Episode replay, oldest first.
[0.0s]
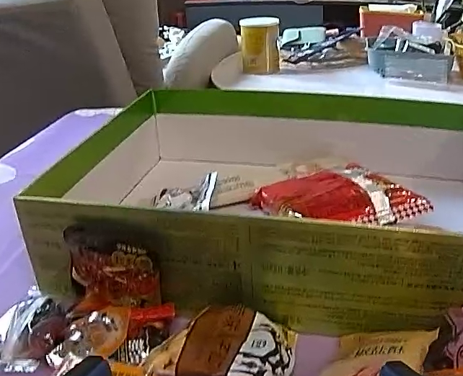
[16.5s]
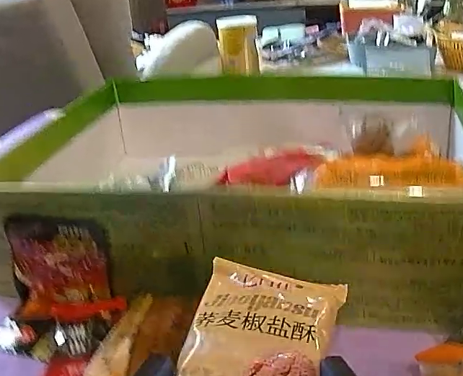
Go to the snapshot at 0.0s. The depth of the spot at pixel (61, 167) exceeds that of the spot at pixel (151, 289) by 5cm.
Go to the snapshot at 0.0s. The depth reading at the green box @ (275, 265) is 26cm.
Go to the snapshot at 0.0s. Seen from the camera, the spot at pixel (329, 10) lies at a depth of 239cm.
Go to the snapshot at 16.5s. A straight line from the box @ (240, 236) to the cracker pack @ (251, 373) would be 10cm long.
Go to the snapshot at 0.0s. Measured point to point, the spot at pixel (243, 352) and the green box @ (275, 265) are 5cm apart.
